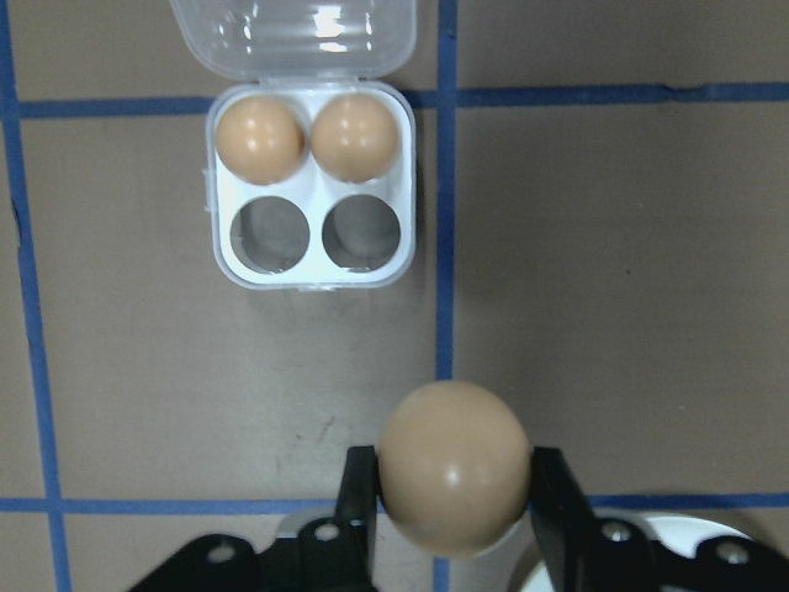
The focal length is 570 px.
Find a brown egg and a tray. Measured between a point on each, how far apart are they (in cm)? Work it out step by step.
Brown egg: pixel (454, 465), depth ≈ 13.4 cm
Tray: pixel (313, 269), depth ≈ 29.3 cm
Gap across the image ≈ 7.8 cm
Depth gap = 29.3 - 13.4 = 15.9 cm
Straight-line distance = √(gap across the image² + depth gap²) = √(7.8² + 15.9²) = 17.7 cm
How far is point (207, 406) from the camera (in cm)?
34.3
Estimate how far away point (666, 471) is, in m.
0.346
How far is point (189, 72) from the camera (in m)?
0.307
